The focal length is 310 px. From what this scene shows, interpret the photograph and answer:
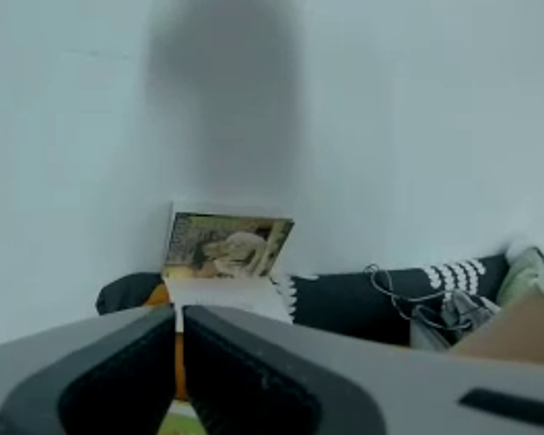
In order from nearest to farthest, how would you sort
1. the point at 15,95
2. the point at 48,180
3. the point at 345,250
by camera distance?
1. the point at 15,95
2. the point at 48,180
3. the point at 345,250

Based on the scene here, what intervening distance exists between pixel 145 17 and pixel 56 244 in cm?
39.5

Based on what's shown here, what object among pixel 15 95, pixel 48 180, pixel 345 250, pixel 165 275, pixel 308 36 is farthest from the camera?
pixel 345 250

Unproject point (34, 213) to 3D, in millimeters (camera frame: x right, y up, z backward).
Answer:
(-371, -9, -402)

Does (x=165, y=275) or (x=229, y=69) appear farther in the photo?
(x=165, y=275)

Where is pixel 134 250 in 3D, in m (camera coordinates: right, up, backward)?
(-0.230, -0.064, -0.503)

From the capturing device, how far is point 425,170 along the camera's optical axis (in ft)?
2.249

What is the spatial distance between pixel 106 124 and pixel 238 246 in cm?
30.4

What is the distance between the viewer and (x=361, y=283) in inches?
29.51

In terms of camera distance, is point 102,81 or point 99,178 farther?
point 99,178

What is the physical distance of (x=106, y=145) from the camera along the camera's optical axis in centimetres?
40.2

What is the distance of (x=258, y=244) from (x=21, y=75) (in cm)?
47.7

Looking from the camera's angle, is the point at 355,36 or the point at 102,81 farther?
the point at 355,36

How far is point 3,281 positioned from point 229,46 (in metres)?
0.573

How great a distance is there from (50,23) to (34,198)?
0.274m

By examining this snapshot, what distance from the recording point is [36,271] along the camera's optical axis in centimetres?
45.0

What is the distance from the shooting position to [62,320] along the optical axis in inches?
20.41

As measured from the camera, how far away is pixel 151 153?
43.6 cm

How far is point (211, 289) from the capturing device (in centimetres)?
53.7

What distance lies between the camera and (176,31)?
0.367 m

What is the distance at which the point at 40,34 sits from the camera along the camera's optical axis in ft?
0.947

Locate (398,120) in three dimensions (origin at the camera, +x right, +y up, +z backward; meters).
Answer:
(0.251, 0.177, -0.594)

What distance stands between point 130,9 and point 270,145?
11.94 inches
